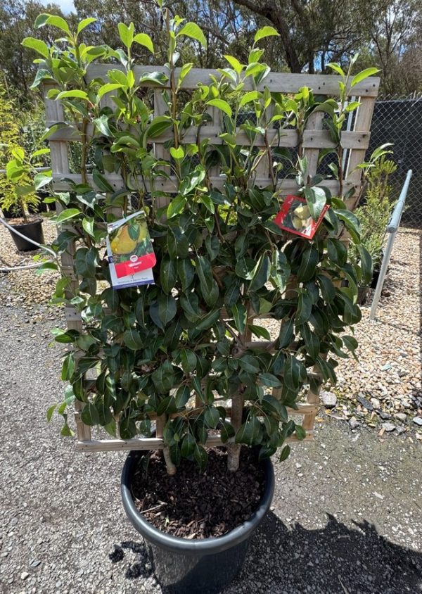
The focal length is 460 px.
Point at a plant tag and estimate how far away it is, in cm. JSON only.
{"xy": [130, 252], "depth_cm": 106.2}
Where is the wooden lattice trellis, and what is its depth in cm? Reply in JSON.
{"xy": [264, 180], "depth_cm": 111.8}
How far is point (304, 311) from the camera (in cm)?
110.0
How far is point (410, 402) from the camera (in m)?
2.012
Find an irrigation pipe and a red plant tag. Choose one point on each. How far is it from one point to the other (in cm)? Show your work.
Irrigation pipe: pixel (390, 243), depth: about 223.1 cm
Red plant tag: pixel (298, 217), depth: about 106.2 cm
Difference across the image: about 67.5 cm
Depth difference = 223.1 - 106.2 = 116.9 cm
Straight-line distance = sqrt(difference across the image^2 + depth difference^2) = sqrt(67.5^2 + 116.9^2) = 135.0 cm
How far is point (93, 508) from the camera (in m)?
1.583
